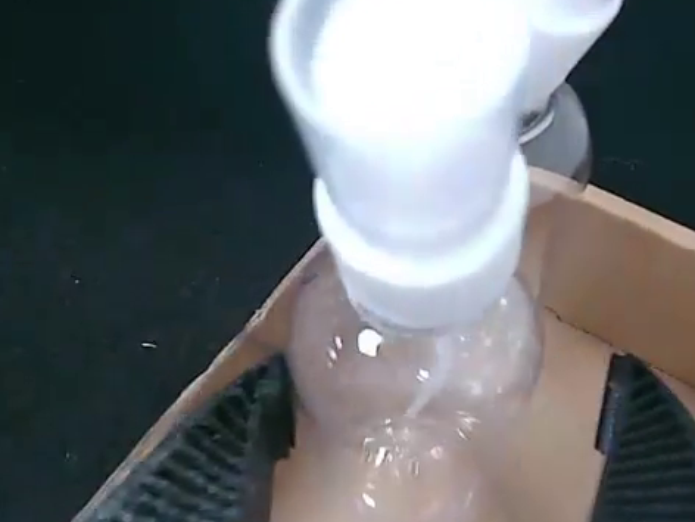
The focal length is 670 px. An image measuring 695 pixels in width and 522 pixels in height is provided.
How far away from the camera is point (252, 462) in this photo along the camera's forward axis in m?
0.104

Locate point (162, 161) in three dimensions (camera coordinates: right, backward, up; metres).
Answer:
(-0.065, -0.241, 0.035)

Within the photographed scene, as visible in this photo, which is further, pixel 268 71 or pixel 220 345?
pixel 268 71

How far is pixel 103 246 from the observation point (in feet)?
0.735

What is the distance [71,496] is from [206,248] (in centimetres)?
8.2

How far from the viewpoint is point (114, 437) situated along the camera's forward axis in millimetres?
189

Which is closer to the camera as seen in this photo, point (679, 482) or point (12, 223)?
point (679, 482)

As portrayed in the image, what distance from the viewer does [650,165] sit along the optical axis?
216 millimetres

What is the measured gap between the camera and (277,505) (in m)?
0.172

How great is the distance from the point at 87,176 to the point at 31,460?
0.100 meters

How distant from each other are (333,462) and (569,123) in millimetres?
108

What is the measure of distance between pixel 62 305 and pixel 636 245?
0.168m

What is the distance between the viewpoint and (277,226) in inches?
8.69

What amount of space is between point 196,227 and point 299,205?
3.5 centimetres

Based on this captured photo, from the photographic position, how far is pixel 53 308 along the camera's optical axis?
21.3 cm

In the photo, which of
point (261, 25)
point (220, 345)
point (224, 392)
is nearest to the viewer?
point (224, 392)

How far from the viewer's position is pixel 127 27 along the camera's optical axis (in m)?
0.282

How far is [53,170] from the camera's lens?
24.4cm

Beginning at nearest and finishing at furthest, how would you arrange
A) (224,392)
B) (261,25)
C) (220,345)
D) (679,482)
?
(679,482) → (224,392) → (220,345) → (261,25)

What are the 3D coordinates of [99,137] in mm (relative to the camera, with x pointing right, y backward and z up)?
(-90, -250, 44)

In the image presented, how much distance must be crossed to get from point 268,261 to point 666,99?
5.82 inches

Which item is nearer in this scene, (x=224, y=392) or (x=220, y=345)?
(x=224, y=392)

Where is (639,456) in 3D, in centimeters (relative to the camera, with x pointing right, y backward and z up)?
(4.4, -9.8, -2.9)
